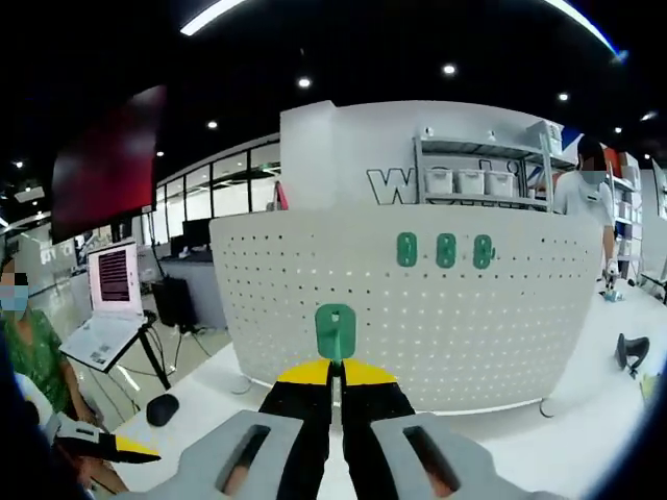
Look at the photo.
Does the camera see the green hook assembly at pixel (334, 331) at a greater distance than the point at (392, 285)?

No.

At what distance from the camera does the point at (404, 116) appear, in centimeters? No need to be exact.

I'd say 225 centimeters.

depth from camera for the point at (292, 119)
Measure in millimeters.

It's about 2415 millimeters away.

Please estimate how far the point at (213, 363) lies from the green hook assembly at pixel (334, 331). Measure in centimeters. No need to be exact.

That's roughly 55 centimeters.

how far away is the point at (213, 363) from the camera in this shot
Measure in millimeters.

Estimated at 485 millimeters.

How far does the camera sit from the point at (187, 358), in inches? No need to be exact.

The camera is 59 inches from the point at (187, 358).

